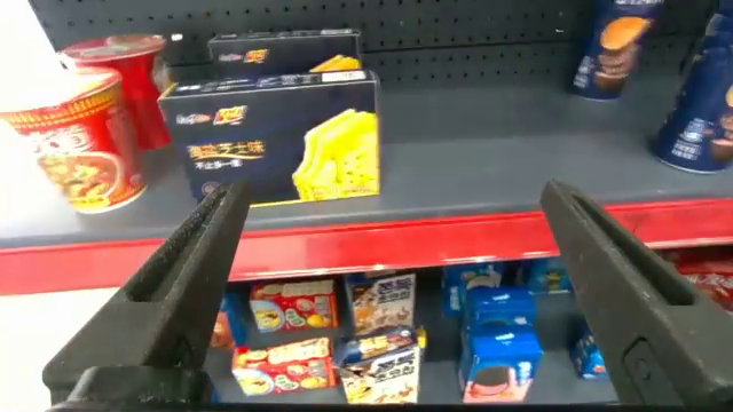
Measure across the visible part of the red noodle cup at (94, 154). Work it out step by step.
Actual size ≈ 10.4 cm
Endpoints: (59, 95), (124, 204)
Size in the image = √((124 - 59)² + (204 - 95)²) = 127 px
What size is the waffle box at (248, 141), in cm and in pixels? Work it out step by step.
Actual size ≈ 16.0 cm
Endpoints: (175, 147), (378, 132)
Size in the image = √((378 - 175)² + (147 - 132)²) = 204 px
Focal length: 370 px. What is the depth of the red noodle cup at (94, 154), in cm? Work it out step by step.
Depth = focal length × actual size / size in the image = 370 × 10.4 / 127 = 30.3 cm
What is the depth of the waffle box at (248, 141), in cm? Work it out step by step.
Depth = focal length × actual size / size in the image = 370 × 16.0 / 204 = 29.0 cm
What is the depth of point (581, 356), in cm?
60.5
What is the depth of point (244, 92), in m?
0.269
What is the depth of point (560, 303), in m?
0.706
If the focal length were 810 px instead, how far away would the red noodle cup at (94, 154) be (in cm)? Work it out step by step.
Depth = focal length × actual size / size in the image = 810 × 10.4 / 127 = 66.3 cm
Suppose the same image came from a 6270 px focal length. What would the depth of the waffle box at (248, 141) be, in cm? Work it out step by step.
Depth = focal length × actual size / size in the image = 6270 × 16.0 / 204 = 491.8 cm
